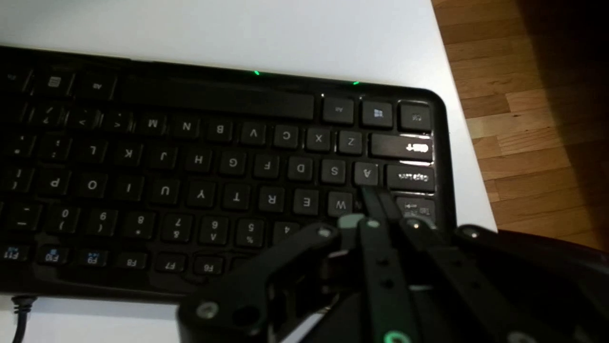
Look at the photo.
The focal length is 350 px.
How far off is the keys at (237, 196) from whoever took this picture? The depth is 19 cm.
